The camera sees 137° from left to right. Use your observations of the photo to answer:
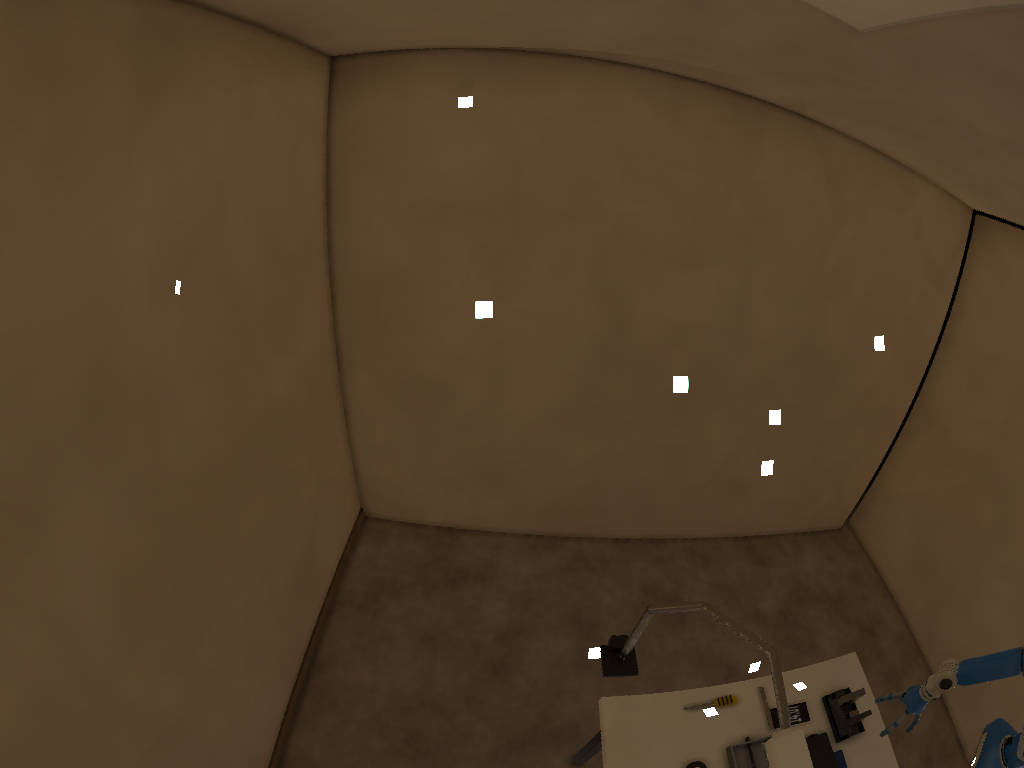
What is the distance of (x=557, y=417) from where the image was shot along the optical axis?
2171mm

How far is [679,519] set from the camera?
8.290 ft

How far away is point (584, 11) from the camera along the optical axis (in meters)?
0.879

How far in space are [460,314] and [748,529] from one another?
242.2 cm

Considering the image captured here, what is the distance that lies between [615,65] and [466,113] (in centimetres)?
64.3

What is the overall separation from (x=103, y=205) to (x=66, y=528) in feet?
2.212

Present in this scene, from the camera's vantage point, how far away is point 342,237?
1751mm

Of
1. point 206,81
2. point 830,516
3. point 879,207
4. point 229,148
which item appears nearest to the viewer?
point 206,81

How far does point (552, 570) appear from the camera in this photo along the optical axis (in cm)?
236.7

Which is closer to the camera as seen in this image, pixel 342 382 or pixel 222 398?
pixel 222 398

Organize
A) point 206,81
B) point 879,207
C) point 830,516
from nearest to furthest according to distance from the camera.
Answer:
point 206,81
point 879,207
point 830,516

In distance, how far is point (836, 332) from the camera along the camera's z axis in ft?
6.107

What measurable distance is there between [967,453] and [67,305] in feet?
12.956

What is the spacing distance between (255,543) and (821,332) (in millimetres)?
2797

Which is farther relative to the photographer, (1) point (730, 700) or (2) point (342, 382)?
(2) point (342, 382)

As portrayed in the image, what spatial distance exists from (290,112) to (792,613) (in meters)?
3.625

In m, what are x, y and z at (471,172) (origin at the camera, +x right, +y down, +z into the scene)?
(-0.167, -0.870, 1.612)

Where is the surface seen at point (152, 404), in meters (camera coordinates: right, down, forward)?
(-0.894, 0.051, 0.802)

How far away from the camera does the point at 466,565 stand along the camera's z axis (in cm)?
235.4

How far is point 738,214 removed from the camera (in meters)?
1.628

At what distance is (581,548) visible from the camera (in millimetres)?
2529

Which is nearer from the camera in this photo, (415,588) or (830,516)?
(415,588)

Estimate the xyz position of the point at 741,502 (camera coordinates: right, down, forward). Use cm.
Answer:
(150.2, 77.5, 245.6)
